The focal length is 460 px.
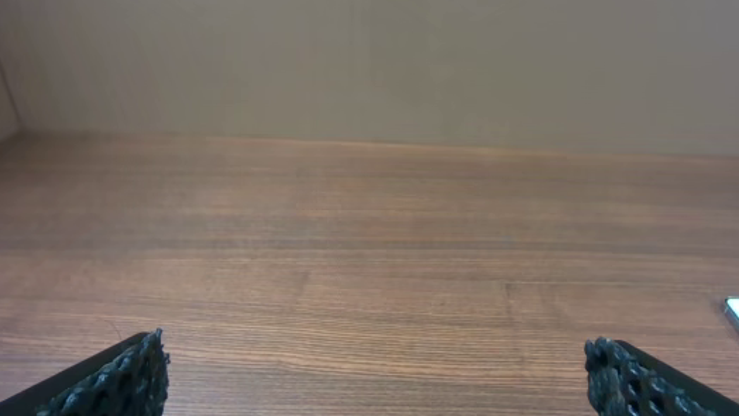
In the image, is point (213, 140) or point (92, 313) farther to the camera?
point (213, 140)

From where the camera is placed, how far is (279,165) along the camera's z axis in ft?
1.876

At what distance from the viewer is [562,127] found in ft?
1.976

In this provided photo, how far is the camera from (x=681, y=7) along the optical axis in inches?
20.22

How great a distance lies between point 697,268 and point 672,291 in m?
0.051

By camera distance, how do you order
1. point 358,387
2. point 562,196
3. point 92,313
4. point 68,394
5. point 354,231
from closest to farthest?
point 68,394
point 358,387
point 92,313
point 354,231
point 562,196

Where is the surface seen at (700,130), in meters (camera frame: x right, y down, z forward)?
(0.443, -0.104, 0.587)

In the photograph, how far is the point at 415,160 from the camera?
1.920ft

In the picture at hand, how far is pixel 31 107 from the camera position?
0.658 m

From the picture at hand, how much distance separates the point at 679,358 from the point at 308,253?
0.978 feet

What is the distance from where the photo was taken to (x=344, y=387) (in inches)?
11.60

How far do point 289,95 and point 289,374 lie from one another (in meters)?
0.408

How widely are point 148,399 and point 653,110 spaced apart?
66.2 cm

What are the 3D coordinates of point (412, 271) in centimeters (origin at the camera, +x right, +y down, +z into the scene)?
(3.7, 5.4, 39.4)

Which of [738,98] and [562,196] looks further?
[738,98]

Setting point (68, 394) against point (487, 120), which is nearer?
point (68, 394)

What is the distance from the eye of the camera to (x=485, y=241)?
1.415 feet

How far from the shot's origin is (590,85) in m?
0.569

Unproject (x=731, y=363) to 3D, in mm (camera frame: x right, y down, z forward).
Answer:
(252, 108, 308)

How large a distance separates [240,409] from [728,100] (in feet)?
2.181

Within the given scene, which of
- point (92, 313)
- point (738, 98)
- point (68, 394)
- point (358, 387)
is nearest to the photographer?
point (68, 394)

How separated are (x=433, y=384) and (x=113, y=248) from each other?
311mm

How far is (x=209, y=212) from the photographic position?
47.7 centimetres
